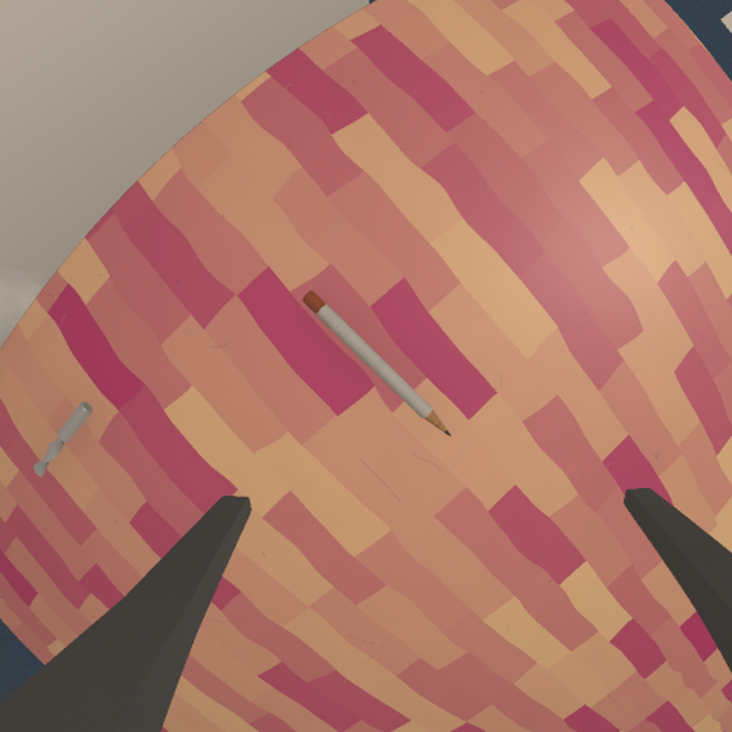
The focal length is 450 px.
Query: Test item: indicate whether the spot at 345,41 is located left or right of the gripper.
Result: left
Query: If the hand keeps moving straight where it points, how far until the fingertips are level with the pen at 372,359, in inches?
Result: approx. 7.2 in
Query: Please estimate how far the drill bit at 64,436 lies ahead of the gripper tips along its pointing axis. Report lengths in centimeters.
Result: approx. 15.3 cm
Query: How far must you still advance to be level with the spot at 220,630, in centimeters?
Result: approx. 14.2 cm
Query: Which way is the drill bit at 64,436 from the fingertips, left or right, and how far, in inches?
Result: left by 9.7 in
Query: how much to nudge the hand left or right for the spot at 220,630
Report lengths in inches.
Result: left by 5.8 in
